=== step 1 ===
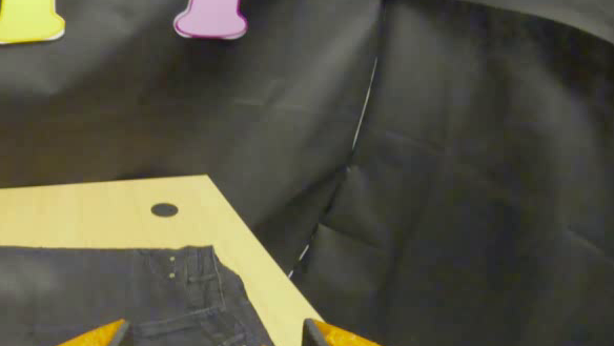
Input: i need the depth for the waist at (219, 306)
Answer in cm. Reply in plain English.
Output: The range from the camera to the waist at (219, 306) is 39.8 cm.
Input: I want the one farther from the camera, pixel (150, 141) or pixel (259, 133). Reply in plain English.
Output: Of pixel (150, 141) and pixel (259, 133), the one with the larger depth is pixel (259, 133).
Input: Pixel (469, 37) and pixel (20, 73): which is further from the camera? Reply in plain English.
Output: Checking pixel (469, 37) against pixel (20, 73), the farther from the camera turns out to be pixel (469, 37).
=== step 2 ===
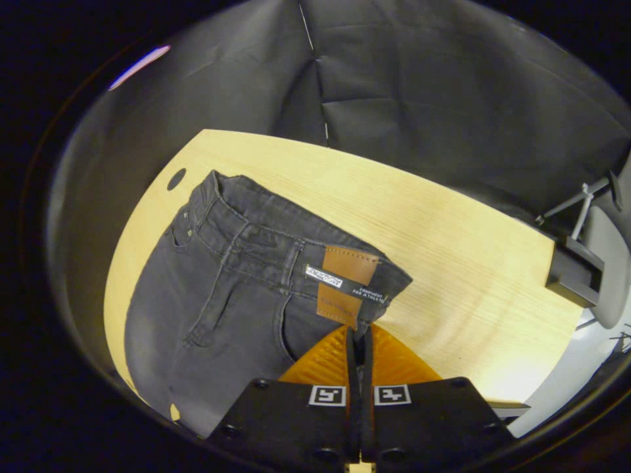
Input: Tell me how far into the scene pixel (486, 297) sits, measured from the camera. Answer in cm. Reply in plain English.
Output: The image puts pixel (486, 297) at a depth of 12.2 cm.
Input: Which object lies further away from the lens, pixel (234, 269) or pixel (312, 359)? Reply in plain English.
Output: Of the two, pixel (234, 269) and pixel (312, 359), the farther is pixel (234, 269).
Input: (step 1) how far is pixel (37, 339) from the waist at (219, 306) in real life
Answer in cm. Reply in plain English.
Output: The waist at (219, 306) and pixel (37, 339) are 24.0 cm apart.
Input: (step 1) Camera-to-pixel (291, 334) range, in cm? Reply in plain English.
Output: The estimated depth of pixel (291, 334) from the camera is 40.3 cm.
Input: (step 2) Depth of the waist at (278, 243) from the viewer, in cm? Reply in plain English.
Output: The camera sees the waist at (278, 243) at a depth of 18.5 cm.
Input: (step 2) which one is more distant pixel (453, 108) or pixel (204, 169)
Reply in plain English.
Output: Of pixel (453, 108) and pixel (204, 169), the one farther from the camera is pixel (453, 108).
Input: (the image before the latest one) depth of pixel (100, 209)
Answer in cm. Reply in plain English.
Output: Seen from the camera, pixel (100, 209) lies at a depth of 54.3 cm.
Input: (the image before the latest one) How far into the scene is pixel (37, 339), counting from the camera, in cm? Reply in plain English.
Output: The distance between the camera and pixel (37, 339) comes out to 24.3 cm.
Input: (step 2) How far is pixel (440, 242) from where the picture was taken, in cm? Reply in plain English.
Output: The z-distance from the camera to pixel (440, 242) is 15.4 cm.
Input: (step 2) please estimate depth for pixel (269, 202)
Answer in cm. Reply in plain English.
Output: Relative to the camera, pixel (269, 202) sits at a depth of 20.8 cm.
